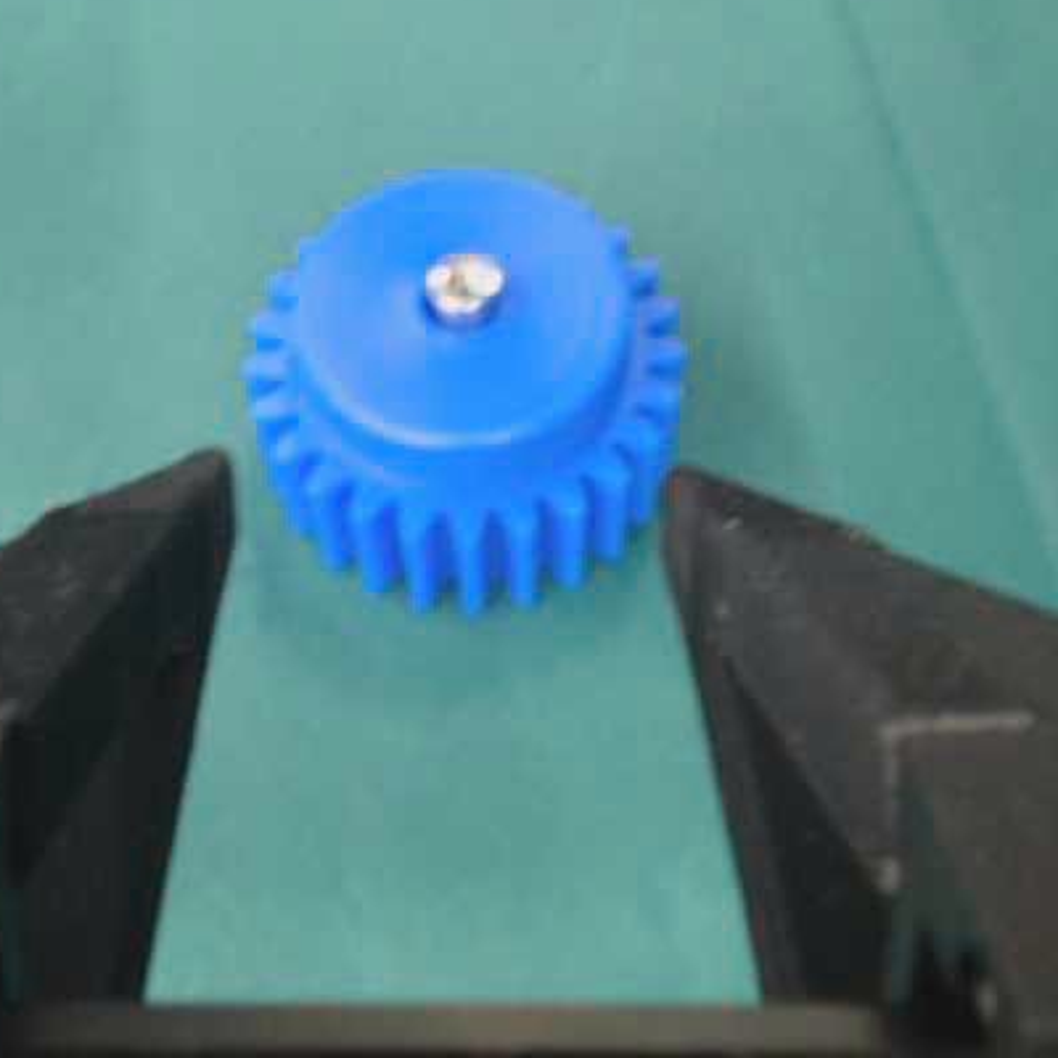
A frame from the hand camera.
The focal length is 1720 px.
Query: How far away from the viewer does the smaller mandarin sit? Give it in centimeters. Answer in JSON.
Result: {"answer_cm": null}
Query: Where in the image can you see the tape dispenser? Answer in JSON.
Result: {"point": null}
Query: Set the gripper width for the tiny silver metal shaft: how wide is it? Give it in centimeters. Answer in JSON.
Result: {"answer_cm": 1.3}
